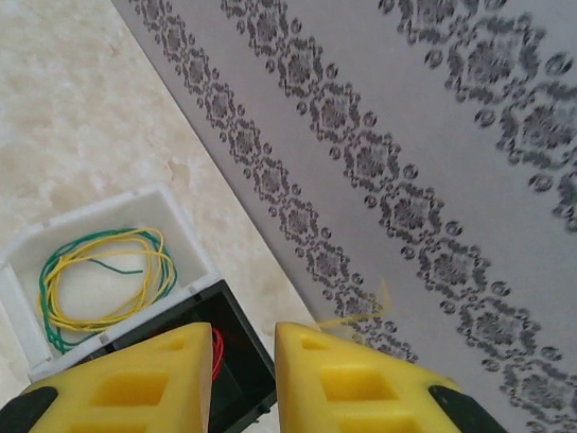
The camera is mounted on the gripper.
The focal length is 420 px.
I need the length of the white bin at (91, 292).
about 180 millimetres
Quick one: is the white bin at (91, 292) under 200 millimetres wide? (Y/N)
Y
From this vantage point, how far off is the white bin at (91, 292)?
about 425 millimetres
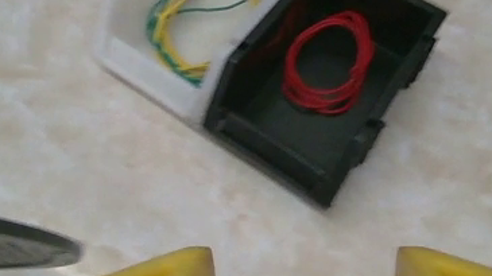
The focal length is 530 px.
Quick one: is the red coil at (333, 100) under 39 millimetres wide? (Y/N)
N
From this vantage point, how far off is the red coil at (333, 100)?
about 457 millimetres
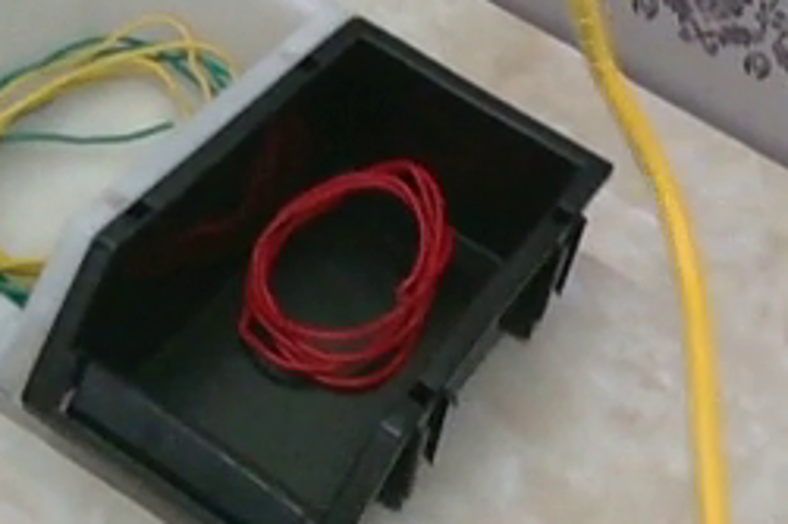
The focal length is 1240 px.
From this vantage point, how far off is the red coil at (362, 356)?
about 462 millimetres
